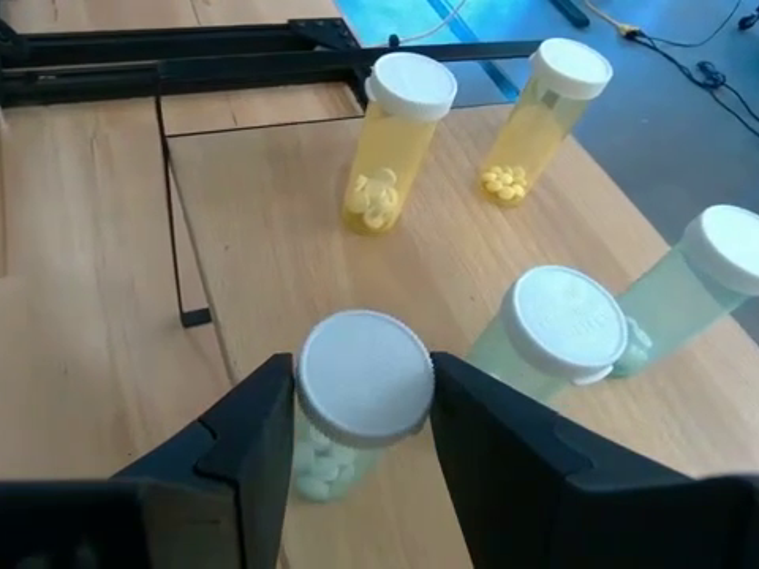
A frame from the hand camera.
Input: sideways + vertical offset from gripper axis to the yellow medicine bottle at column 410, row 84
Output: right: 1.6 cm and up: 5.8 cm
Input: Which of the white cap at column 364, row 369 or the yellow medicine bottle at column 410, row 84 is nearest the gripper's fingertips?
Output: the white cap
